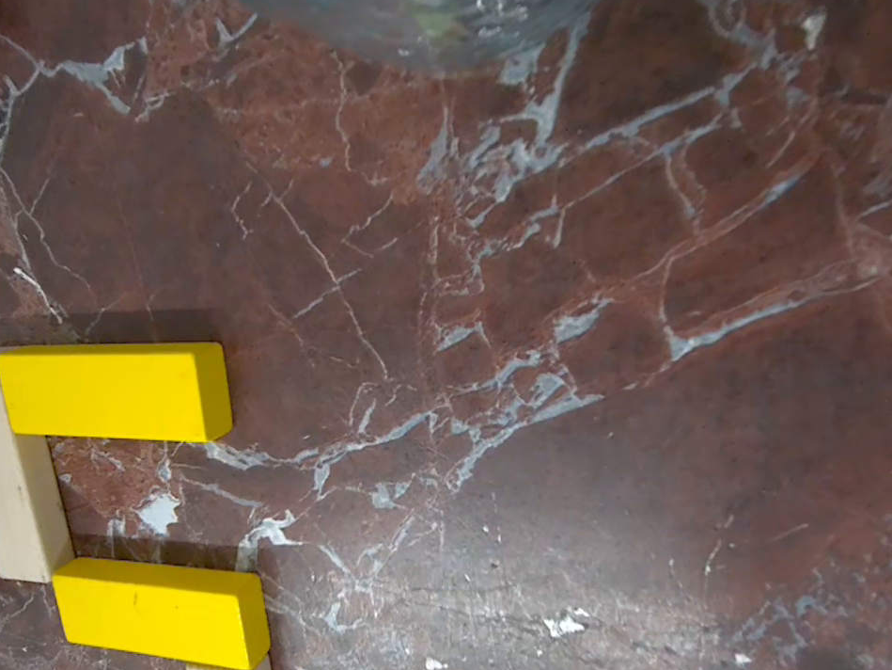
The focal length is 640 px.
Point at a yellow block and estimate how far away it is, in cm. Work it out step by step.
Position in the image: (76, 389)
Edge pixels: (113, 345), (114, 438)
Size in the image = √((114 - 113)² + (438 - 345)²) = 93 px
Real size ≈ 3.2 cm
Distance = focal length · real size / size in the image = 640 · 3.2 / 93 = 22.0 cm
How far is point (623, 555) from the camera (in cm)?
19.3
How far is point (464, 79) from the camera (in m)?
0.175
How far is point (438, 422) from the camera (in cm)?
20.2
